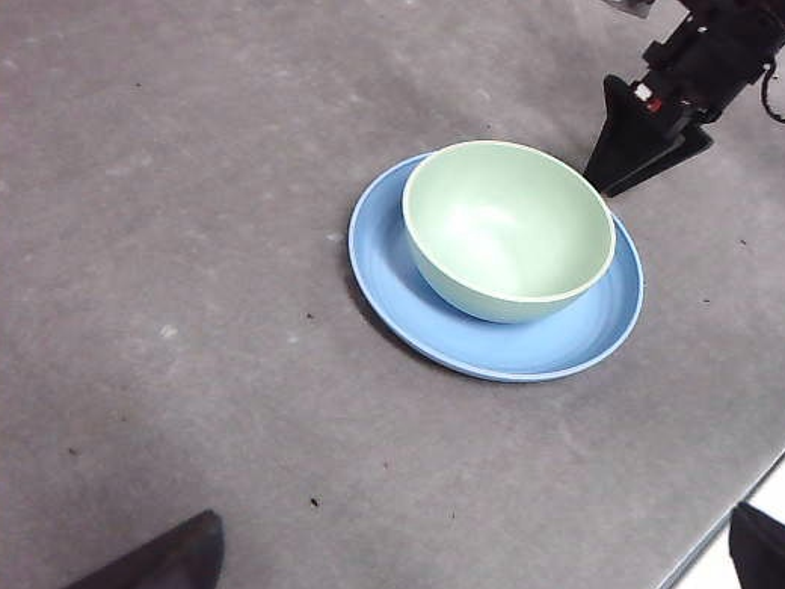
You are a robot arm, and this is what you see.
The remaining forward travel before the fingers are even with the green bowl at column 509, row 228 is 38 cm.
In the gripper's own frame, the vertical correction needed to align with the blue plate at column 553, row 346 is 7 cm down.
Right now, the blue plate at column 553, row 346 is 32 cm from the gripper tips.
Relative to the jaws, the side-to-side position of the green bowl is 2 cm to the right.
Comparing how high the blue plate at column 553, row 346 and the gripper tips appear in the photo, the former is higher.
